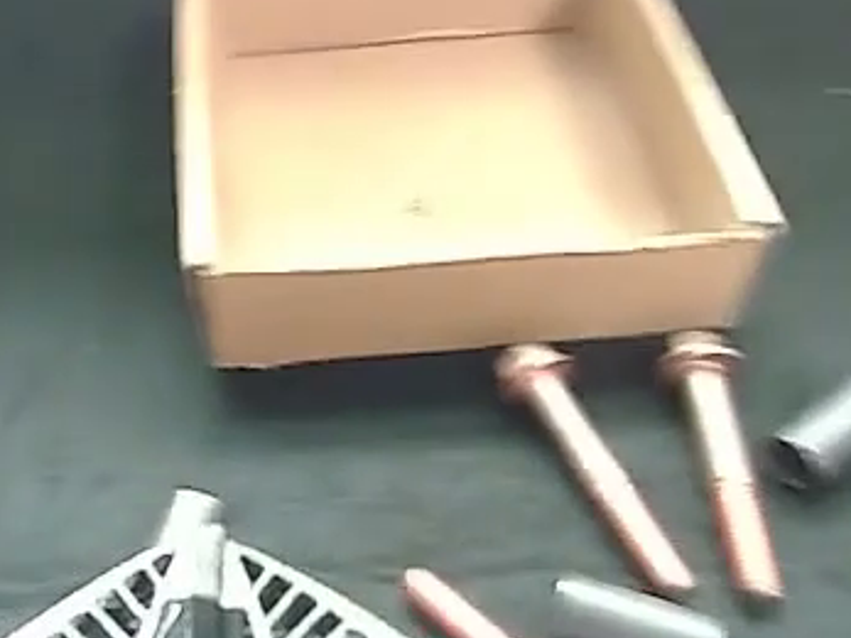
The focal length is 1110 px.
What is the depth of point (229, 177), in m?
0.346
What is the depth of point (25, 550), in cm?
27.7
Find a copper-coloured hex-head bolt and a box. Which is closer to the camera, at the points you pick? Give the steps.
Copper-coloured hex-head bolt: at (533, 371), depth ≈ 30.1 cm
Box: at (452, 146), depth ≈ 36.2 cm
Compare the depths: 30.1 < 36.2
Answer: copper-coloured hex-head bolt
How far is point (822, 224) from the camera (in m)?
0.360
